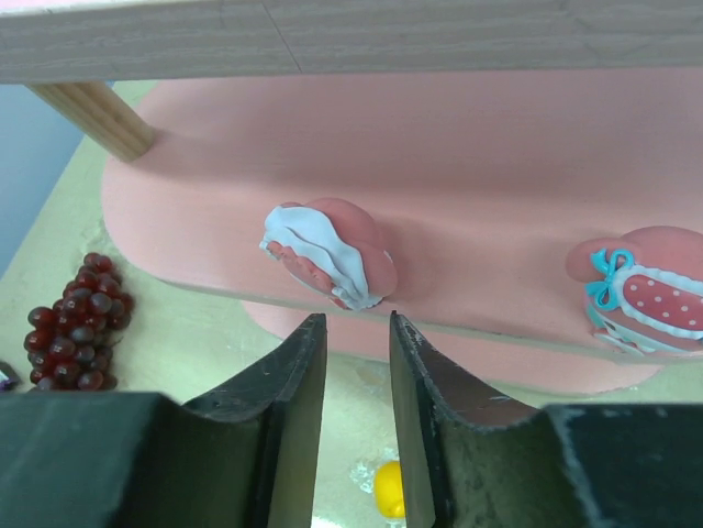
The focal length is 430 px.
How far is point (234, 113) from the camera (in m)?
0.267
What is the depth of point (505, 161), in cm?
21.0
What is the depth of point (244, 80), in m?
0.275
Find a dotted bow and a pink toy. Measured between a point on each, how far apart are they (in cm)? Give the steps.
Dotted bow: at (601, 290), depth ~ 13.3 cm
Pink toy: at (643, 275), depth ~ 12.6 cm
Difference in the image plane ~ 1.0 cm
Depth difference = 13.3 - 12.6 = 0.7 cm
Straight-line distance = sqrt(difference in the image plane**2 + depth difference**2) = sqrt(1.0**2 + 0.7**2) = 1.2 cm
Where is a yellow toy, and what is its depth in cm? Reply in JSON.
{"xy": [389, 481], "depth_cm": 30.2}
